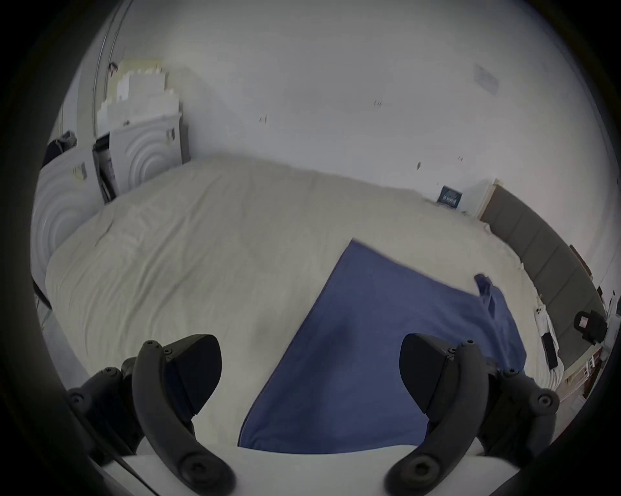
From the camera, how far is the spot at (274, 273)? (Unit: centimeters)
It's 37.0 cm away.
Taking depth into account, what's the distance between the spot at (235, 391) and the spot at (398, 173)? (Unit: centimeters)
My estimate is 121.8 cm.
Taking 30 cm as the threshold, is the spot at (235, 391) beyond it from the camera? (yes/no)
No
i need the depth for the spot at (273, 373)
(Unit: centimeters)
That's 22.4 cm.
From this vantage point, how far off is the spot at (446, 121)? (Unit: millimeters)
Around 707 mm.
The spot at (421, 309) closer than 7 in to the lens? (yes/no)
No
